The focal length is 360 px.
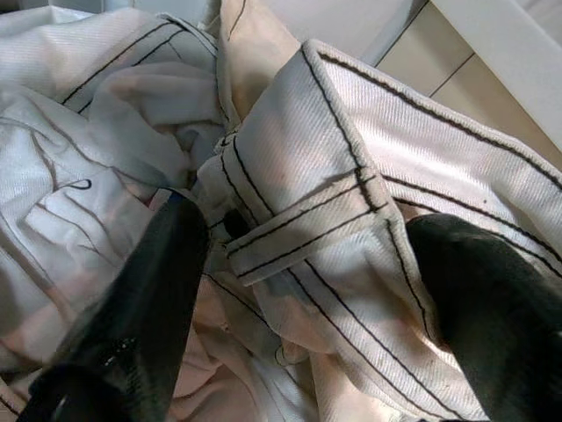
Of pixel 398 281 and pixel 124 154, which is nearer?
pixel 398 281

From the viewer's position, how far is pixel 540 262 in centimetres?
10.5

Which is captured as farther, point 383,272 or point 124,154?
point 124,154

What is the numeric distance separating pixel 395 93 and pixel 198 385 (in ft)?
0.350

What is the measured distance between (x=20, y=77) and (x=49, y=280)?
68mm

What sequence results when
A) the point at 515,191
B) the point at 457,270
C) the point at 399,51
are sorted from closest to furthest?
the point at 457,270 < the point at 515,191 < the point at 399,51

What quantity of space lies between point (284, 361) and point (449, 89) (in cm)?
21.1

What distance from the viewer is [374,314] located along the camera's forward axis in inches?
3.39

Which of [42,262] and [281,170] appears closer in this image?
[281,170]

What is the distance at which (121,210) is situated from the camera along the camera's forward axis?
0.120 meters

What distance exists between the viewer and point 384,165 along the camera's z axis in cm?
9.5

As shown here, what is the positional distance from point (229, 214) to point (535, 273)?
0.220ft

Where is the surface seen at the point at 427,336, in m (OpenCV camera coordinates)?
(0.036, 0.032, 0.086)

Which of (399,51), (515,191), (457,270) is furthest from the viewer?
(399,51)

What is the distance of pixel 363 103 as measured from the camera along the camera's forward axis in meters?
0.084

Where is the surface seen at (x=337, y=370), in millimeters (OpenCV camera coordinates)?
(16, 45, 98)

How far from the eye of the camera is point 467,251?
7.5 centimetres

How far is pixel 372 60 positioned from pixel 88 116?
0.766ft

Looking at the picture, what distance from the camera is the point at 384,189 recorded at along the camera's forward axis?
0.242 ft

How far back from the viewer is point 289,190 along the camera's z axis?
0.080 m

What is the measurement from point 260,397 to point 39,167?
10.6cm

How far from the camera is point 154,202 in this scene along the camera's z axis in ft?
0.401

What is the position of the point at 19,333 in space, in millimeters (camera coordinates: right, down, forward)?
(-76, 37, 103)
